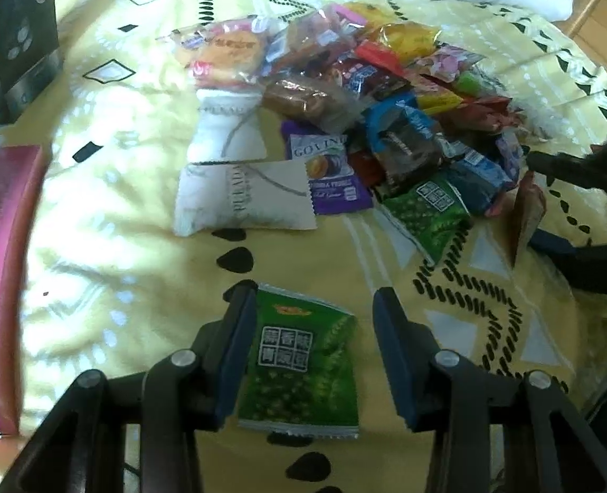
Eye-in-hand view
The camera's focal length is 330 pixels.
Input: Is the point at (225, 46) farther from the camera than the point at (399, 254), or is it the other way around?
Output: From the camera's viewpoint, the farther of the point at (225, 46) and the point at (399, 254) is the point at (225, 46).
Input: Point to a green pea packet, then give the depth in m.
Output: (300, 369), 0.140 m
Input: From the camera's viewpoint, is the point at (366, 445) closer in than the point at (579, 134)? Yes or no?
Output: yes
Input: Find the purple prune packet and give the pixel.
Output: (326, 174)
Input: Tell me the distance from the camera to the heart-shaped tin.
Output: I can't find the heart-shaped tin in this picture.
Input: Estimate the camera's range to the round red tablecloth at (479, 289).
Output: I can't see the round red tablecloth here.
